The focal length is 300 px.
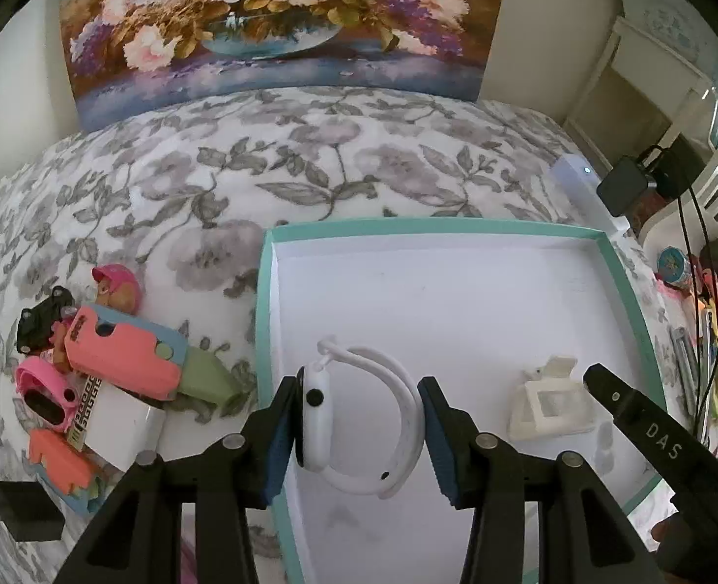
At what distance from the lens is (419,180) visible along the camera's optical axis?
9.64 inches

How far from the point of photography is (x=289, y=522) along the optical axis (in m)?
0.104

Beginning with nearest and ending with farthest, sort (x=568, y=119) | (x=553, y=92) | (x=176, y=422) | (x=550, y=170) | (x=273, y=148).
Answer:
(x=176, y=422), (x=273, y=148), (x=550, y=170), (x=553, y=92), (x=568, y=119)

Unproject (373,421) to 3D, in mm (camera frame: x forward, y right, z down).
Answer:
(151, 8, 69)

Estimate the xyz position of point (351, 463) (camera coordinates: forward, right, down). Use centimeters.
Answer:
(13.9, -0.4, 8.9)

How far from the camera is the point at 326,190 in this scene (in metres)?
0.226

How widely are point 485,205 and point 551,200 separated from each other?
99mm

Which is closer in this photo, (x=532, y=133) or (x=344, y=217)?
(x=344, y=217)

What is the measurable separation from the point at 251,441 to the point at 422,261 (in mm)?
159

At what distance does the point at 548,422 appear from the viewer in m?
0.128

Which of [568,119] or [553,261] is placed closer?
[553,261]

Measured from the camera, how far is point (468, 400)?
0.160 m

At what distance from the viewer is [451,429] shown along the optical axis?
0.080 meters

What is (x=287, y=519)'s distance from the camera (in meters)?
0.104

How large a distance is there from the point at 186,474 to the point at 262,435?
2.6 centimetres

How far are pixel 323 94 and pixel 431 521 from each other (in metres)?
0.417

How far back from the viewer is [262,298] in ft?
0.486
